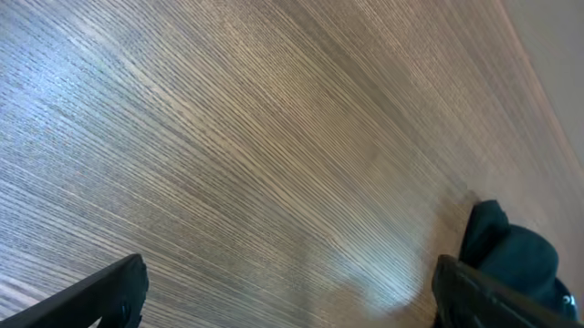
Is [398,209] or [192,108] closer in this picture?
[192,108]

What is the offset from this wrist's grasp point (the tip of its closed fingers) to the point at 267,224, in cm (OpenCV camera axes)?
(-1.8, 1.2, 13.3)

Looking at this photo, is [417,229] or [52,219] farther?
[417,229]

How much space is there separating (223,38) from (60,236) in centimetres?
15.9

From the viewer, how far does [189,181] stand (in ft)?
0.655

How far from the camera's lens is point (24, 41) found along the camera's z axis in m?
0.156

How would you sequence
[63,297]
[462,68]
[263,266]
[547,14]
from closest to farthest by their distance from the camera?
[63,297], [263,266], [462,68], [547,14]

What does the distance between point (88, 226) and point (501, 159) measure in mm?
455

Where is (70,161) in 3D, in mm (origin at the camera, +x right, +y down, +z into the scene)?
(-127, -2, 168)

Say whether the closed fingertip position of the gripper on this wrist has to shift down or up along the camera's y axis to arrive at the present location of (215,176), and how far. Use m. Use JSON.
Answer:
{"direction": "up", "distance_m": 0.026}

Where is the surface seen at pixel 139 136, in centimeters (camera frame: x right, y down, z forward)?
(-9.6, -1.8, 18.4)

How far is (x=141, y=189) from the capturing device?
18.6 cm

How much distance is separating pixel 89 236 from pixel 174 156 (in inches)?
2.66

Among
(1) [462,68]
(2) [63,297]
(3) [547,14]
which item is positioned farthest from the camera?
(3) [547,14]

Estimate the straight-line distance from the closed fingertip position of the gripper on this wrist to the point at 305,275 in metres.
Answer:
0.162

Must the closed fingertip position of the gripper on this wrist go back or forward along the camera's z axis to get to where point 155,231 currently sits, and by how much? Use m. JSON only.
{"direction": "forward", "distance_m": 0.095}

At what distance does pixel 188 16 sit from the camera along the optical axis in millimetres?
196

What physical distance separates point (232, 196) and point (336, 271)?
119 millimetres

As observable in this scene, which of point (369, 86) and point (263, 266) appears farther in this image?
point (369, 86)

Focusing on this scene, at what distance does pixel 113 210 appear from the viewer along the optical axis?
7.03 inches

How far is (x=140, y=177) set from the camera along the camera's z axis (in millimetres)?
185

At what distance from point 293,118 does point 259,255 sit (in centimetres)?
11.0

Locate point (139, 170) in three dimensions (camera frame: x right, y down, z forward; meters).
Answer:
(-0.096, 0.004, 0.185)

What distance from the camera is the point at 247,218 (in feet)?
0.723

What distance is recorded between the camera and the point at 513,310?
6.2cm

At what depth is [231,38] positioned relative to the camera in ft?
0.690
